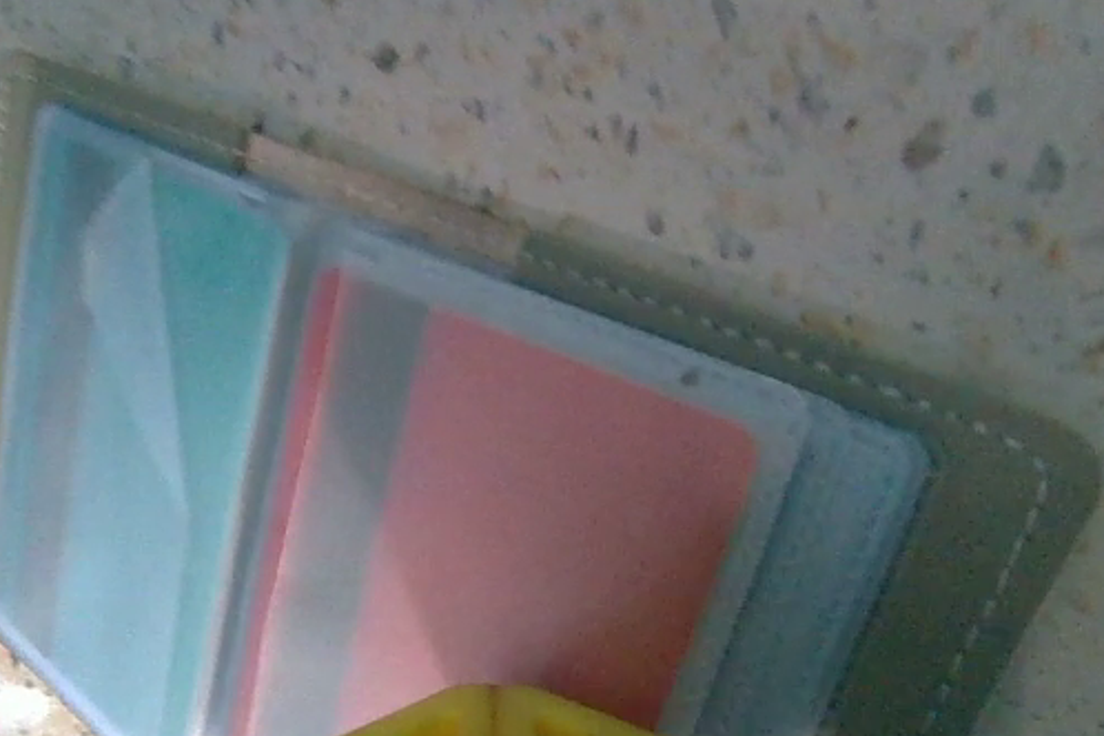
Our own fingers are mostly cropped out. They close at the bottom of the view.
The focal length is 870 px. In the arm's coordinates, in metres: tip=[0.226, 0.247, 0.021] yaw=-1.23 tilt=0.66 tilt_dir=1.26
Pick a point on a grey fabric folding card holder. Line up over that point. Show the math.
Grey fabric folding card holder: at (976, 491)
Spot straight below the gripper: (554, 690)
Offset right in the picture ~ 0.044 m
Offset up in the picture ~ 0.028 m
Picture right, in the arm's axes = (cos(yaw), sin(yaw)) = (cos(-1.23), sin(-1.23)) = (0.334, -0.942)
Picture up, in the arm's axes = (-sin(yaw), cos(yaw)) = (0.942, 0.334)
Move = offset right * picture right + offset up * picture up = 0.044 * (0.334, -0.942) + 0.028 * (0.942, 0.334) = (0.041, -0.032) m
Goal = tip + move = (0.226, 0.247) + (0.041, -0.032) = (0.267, 0.215) m
Distance to move = sqrt(0.041**2 + (-0.032)**2) = 0.052 m
Already lined up (within 0.02 m)? 0.052 >= 0.02, so no
